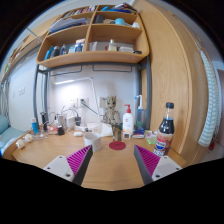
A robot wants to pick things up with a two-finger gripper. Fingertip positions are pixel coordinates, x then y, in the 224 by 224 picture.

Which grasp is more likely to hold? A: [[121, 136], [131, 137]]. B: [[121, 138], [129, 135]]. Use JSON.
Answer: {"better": "A", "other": "blocked"}

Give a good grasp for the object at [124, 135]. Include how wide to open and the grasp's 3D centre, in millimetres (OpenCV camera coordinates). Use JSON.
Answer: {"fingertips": [[122, 136], [131, 137]], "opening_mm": 55, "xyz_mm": [84, 155, 507]}

